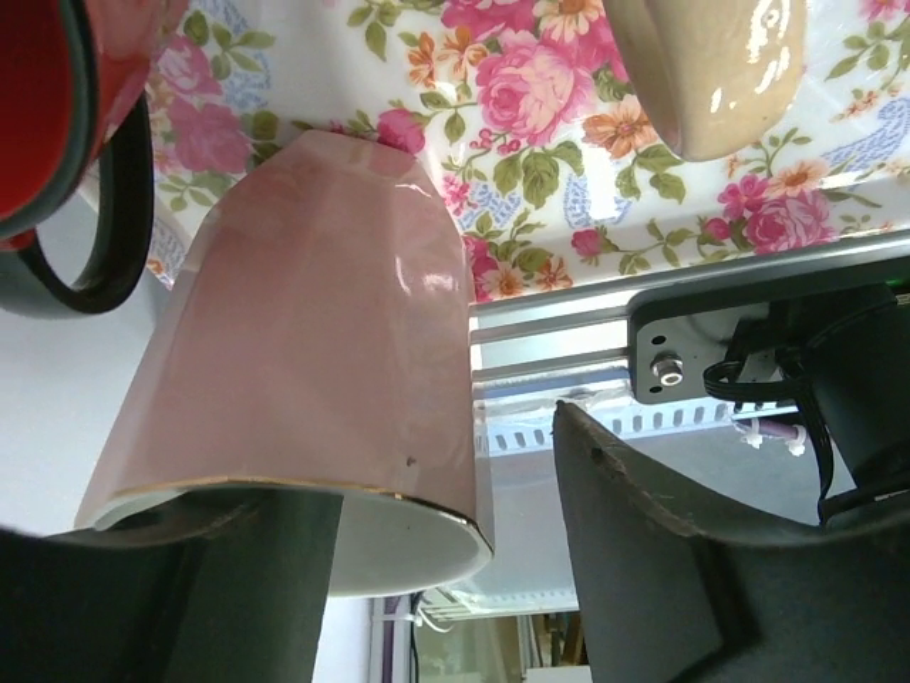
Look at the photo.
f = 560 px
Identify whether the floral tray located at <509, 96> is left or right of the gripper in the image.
right

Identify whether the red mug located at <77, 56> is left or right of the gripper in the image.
left

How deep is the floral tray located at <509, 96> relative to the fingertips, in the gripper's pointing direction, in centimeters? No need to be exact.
7

